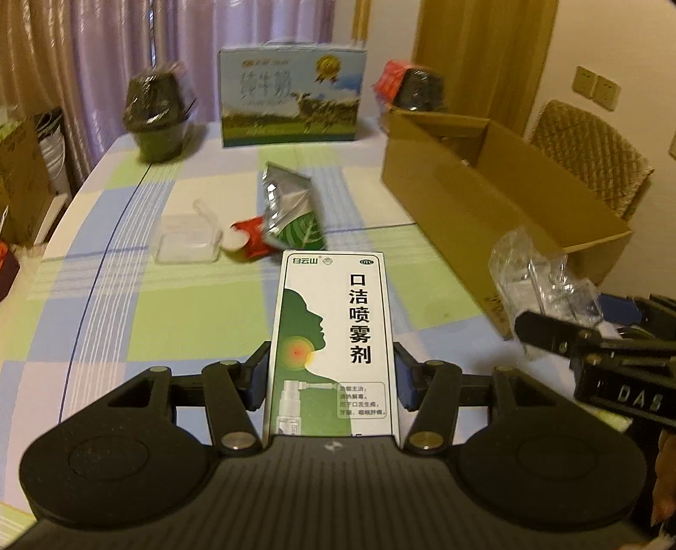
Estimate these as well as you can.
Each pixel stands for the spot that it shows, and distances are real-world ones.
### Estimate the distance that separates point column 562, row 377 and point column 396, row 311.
about 214 mm

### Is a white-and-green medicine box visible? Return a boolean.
true

